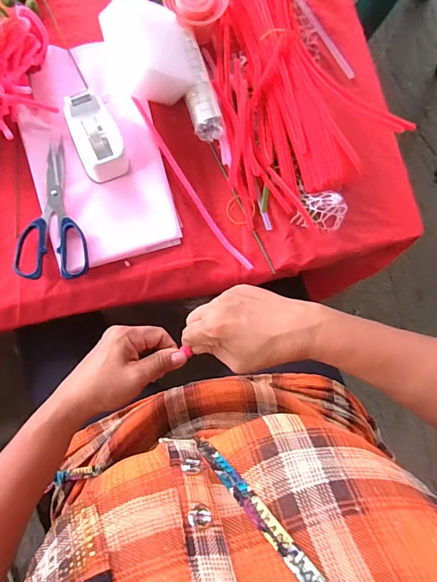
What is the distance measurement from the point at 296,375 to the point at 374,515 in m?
0.275

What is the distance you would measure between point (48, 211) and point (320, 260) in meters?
0.348

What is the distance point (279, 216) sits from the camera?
20.91 inches

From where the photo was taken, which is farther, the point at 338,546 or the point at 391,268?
the point at 391,268

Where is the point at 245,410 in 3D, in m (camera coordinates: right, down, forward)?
(0.028, 0.125, 0.410)

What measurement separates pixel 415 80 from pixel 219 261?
1.040 m

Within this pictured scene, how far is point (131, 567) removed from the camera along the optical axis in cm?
20.4

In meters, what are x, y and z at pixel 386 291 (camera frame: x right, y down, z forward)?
(0.437, 0.001, 1.063)

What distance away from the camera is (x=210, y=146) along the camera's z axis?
1.759ft

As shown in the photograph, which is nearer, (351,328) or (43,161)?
(351,328)

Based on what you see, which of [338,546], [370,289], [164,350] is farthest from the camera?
[370,289]

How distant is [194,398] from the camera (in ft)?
1.417

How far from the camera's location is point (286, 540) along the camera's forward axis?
0.214m

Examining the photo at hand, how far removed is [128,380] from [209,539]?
162mm

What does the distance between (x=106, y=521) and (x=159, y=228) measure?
343 millimetres

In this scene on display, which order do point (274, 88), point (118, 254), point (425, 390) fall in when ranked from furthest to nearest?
point (274, 88) → point (118, 254) → point (425, 390)

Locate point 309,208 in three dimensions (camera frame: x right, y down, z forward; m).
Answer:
(0.114, -0.104, 0.515)

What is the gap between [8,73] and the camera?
0.466 meters

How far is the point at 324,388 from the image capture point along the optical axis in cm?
48.9

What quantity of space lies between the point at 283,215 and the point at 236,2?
296 millimetres

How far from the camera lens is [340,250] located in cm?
54.0

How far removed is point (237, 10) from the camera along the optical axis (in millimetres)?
551

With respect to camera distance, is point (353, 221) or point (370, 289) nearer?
point (353, 221)
